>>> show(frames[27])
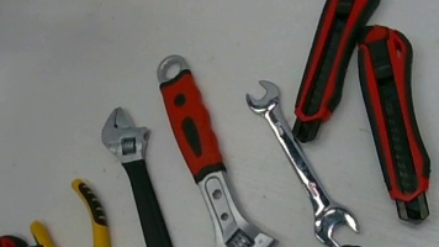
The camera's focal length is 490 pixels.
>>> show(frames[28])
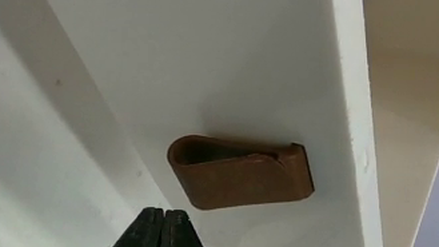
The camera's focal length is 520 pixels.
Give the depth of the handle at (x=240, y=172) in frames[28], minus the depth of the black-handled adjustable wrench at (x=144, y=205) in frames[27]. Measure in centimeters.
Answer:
-29.6 centimeters
